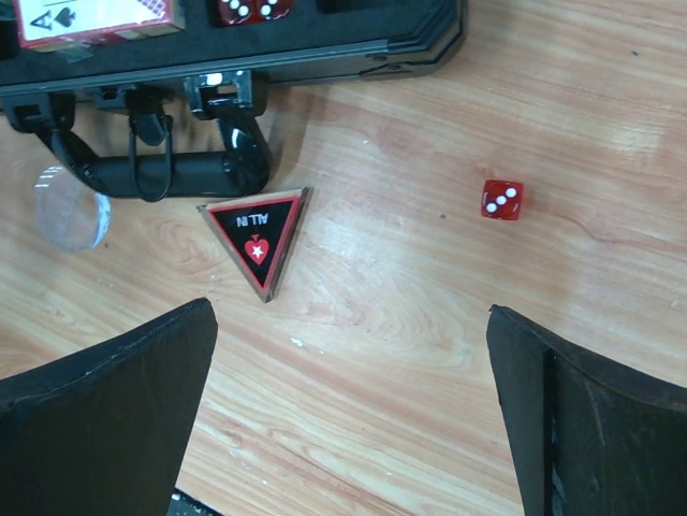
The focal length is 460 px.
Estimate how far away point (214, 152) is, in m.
0.247
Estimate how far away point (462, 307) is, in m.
0.237
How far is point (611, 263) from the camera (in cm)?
21.3
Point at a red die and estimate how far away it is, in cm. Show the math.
Pixel: (503, 192)
Edge pixels: (482, 197), (522, 202)
Span in pixels = √((522 - 482)² + (202 - 197)²) = 40 px
Actual span ≈ 1.8 cm
Depth = focal length · actual span / span in pixels = 460 · 1.8 / 40 = 20.7 cm
